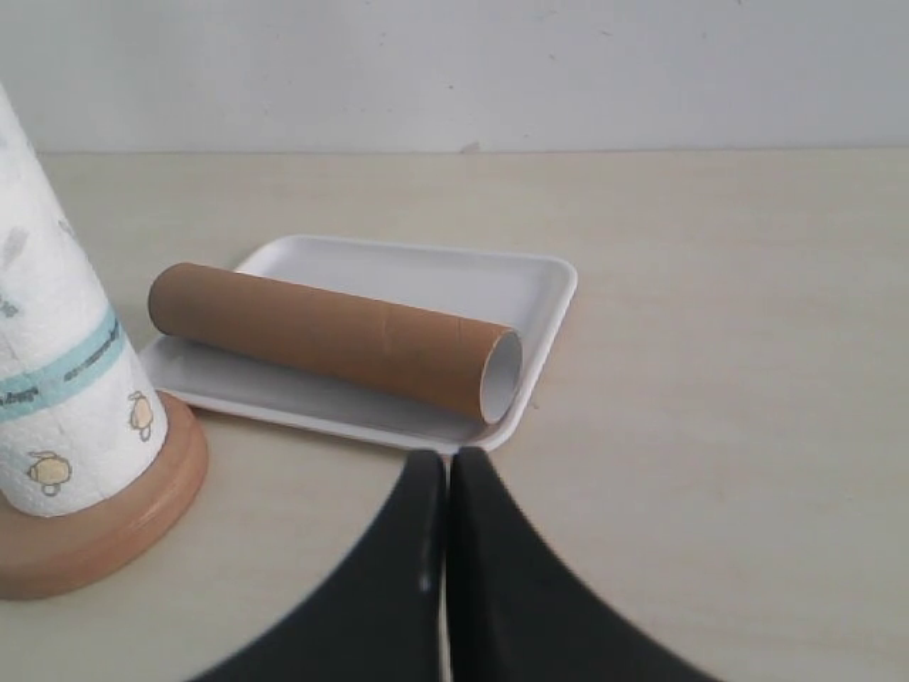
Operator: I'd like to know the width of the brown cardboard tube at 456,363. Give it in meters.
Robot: I'd put it at 0.049 m.
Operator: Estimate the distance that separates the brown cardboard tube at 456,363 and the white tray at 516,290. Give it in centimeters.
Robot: It comes to 15.1 cm.
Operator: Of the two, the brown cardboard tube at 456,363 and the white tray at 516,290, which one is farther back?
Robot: The white tray is farther.
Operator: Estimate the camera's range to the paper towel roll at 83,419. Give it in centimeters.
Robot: That's 33.0 cm.
